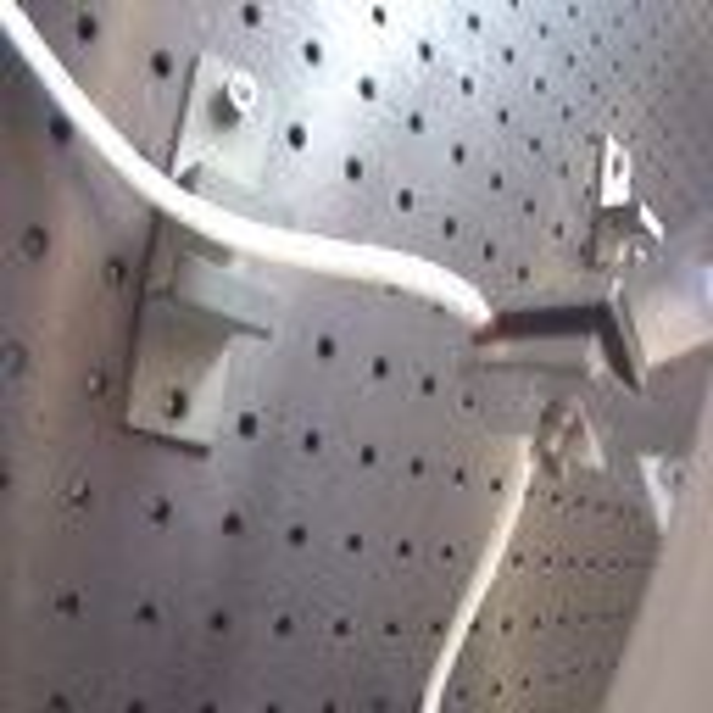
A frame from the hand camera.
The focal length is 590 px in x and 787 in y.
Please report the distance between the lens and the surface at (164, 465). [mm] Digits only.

167

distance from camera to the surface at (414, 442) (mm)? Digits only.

226

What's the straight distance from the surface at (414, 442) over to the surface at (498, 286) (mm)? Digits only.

69

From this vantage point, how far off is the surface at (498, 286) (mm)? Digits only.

254

